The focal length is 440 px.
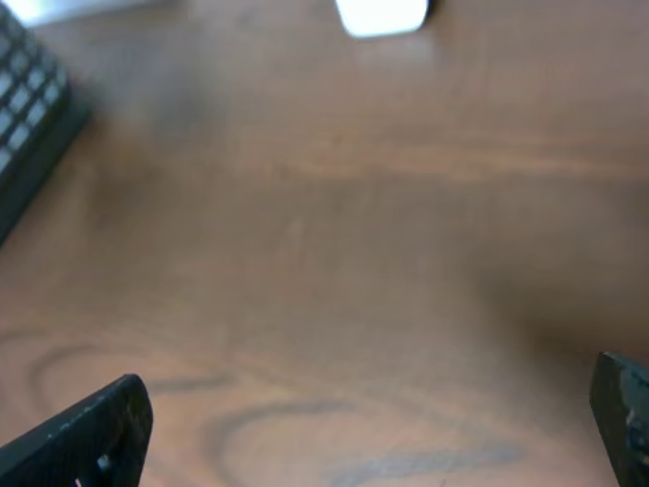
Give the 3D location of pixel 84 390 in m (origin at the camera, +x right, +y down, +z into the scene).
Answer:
(-0.196, 0.121, 0.374)

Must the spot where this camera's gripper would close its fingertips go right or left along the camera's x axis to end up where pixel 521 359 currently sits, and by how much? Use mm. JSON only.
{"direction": "right", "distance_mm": 109}

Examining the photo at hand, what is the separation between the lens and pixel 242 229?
0.391m

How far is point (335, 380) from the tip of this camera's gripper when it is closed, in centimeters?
20.4

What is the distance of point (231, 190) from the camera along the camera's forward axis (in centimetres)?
42.1

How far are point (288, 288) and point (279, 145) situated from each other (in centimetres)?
15.6

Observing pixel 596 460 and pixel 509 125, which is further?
pixel 509 125

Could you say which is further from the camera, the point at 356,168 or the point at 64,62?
the point at 64,62

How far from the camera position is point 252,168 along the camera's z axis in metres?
0.425

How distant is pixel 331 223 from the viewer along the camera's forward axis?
0.355m

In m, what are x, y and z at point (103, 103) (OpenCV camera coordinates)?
(-0.295, -0.188, 0.606)

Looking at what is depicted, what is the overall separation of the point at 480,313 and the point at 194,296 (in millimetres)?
232

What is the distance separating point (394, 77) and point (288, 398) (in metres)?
0.297

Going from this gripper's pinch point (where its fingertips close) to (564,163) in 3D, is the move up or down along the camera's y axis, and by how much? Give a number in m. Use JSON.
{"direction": "up", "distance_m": 0.092}

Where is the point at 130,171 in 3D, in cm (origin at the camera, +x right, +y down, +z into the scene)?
(-21.5, -8.1, 50.4)

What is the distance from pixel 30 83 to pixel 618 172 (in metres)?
0.608

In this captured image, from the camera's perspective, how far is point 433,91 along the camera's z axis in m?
0.381

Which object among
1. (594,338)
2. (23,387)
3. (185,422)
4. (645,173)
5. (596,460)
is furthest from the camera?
(23,387)

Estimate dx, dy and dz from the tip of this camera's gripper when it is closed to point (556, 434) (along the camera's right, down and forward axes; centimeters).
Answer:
(11.7, 6.8, 13.0)

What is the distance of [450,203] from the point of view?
0.320 m

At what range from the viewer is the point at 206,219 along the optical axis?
1.364 ft

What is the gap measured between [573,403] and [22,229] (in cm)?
57.9

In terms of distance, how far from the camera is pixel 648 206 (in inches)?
10.27

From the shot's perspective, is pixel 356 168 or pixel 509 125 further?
pixel 356 168

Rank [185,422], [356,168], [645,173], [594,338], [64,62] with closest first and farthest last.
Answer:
[594,338] < [645,173] < [185,422] < [356,168] < [64,62]

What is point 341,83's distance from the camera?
435mm

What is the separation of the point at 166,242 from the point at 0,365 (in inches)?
7.56
